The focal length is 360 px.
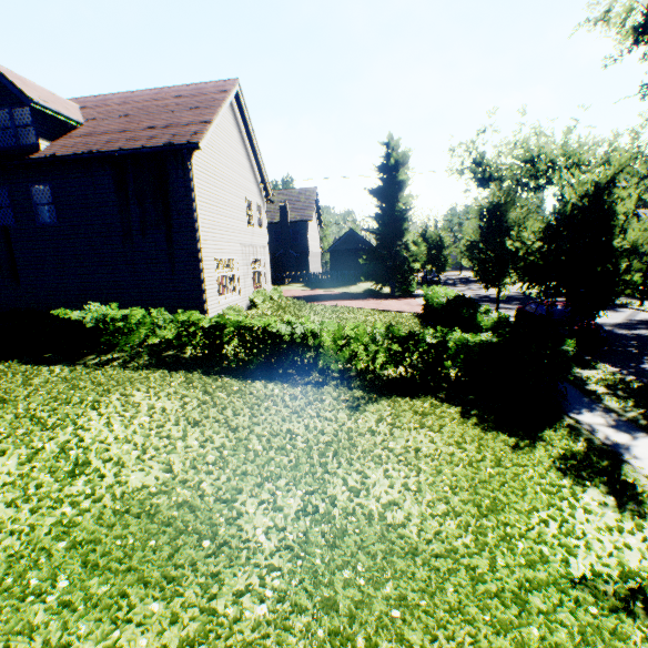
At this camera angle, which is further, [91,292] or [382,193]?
[382,193]

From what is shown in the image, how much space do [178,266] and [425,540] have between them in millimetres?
13347

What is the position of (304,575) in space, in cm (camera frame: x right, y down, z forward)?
(-22, 274, 379)

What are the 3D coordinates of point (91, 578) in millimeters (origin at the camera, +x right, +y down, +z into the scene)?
(-2436, 2665, 3603)

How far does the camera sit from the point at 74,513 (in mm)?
4409

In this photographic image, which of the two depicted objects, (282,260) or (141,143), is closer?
(141,143)

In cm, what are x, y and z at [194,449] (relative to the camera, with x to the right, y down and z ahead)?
(-224, 217, 603)

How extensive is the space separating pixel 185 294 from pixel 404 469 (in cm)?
1180

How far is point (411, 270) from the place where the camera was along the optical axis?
113 feet

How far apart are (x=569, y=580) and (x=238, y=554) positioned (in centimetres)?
385

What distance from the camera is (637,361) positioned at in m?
12.8

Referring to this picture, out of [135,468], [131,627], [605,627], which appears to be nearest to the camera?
[131,627]

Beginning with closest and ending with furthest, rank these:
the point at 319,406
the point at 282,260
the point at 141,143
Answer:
1. the point at 319,406
2. the point at 141,143
3. the point at 282,260

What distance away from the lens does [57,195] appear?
14477 mm

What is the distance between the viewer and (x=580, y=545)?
4.64 metres

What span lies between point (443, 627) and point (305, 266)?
39.8 meters

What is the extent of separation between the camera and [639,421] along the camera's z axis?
8216 mm

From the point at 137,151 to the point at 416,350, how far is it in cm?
1247

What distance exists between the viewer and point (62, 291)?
15240mm

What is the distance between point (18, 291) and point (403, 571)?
18939 mm

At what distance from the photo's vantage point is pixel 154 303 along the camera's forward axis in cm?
1486

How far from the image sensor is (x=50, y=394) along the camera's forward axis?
8025 mm

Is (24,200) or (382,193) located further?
(382,193)
